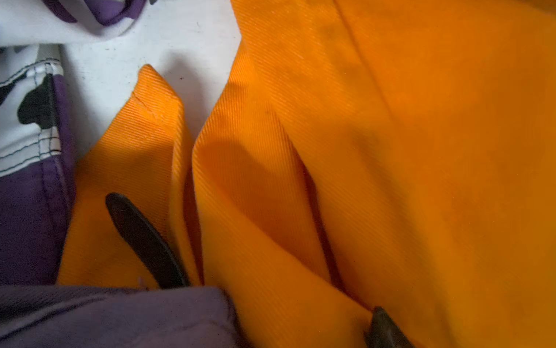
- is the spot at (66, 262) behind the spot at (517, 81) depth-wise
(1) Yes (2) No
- 1
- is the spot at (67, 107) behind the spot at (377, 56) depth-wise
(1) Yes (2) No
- 1
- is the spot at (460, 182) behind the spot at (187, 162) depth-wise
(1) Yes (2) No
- 2
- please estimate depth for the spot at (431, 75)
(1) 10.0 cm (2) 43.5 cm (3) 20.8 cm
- 1
